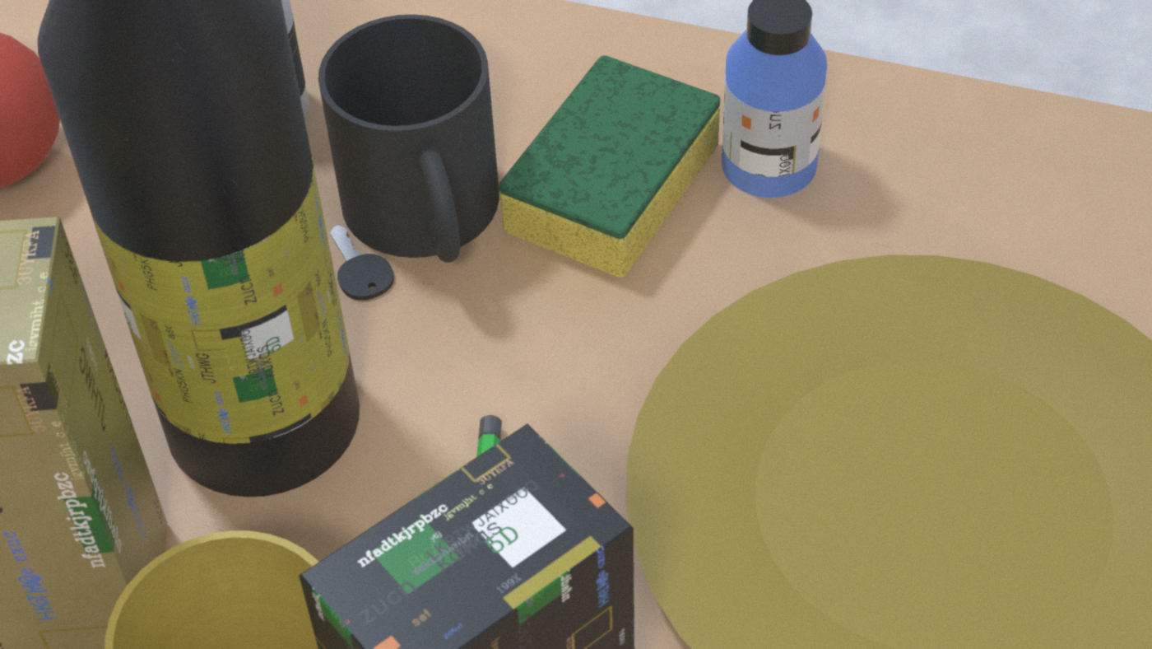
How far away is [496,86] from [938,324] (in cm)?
27.3

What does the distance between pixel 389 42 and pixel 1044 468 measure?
1.197ft

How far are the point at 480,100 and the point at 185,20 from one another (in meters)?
0.24

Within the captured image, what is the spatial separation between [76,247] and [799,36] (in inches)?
14.38

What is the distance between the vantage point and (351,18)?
3.358 feet

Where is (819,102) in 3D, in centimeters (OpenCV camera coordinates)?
(11.6, -10.6, 89.4)

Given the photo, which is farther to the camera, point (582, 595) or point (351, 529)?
point (351, 529)

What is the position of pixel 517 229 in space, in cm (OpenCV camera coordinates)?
(-2.8, -4.6, 90.9)

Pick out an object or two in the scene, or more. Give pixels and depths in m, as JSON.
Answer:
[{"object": "bottle", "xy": [773, 100], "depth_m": 0.878}, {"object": "key", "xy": [361, 270], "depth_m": 0.901}]

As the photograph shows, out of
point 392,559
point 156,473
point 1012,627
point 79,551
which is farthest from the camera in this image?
point 156,473

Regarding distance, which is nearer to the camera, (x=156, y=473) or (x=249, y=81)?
(x=249, y=81)

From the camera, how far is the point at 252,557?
712 millimetres

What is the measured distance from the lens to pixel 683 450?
32.17 inches

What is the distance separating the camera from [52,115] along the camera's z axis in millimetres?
925

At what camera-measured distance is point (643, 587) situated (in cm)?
78.7

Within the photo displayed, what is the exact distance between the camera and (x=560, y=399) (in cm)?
85.2

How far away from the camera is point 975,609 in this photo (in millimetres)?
771

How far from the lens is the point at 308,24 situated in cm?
102.2
